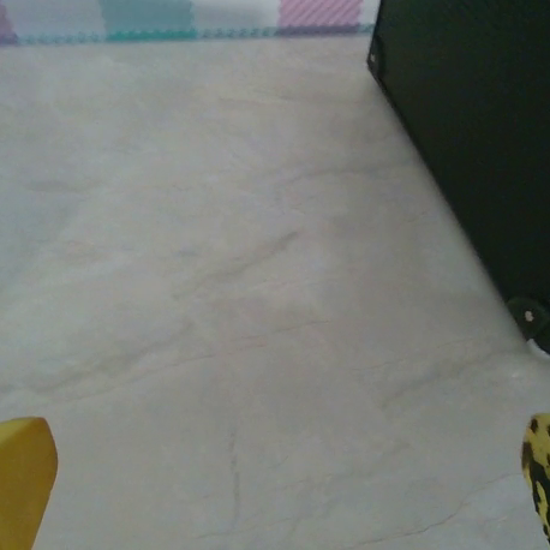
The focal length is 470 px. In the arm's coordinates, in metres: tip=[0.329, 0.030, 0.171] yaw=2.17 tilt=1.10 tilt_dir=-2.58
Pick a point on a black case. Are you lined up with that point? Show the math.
Black case: at (524, 82)
Going straight down, the gripper lands at: (265, 541)
Offset right in the image ≈ 0.128 m
Offset up in the image ≈ 0.190 m
Image right, in the arm's axes = (cos(yaw), sin(yaw)) = (cos(2.17), sin(2.17)) = (-0.564, 0.826)
Image up, in the arm's axes = (-sin(yaw), cos(yaw)) = (-0.826, -0.564)
Move = offset right · image right + offset up · image up = 0.128 · (-0.564, 0.826) + 0.190 · (-0.826, -0.564) = (-0.229, -0.001) m
Goal = tip + move = (0.329, 0.030) + (-0.229, -0.001) = (0.100, 0.029) m
Length of the move = √((-0.229)² + (-0.001)²) = 0.229 m
Lined up (within 0.02 m)? 0.229 ≥ 0.02, so no
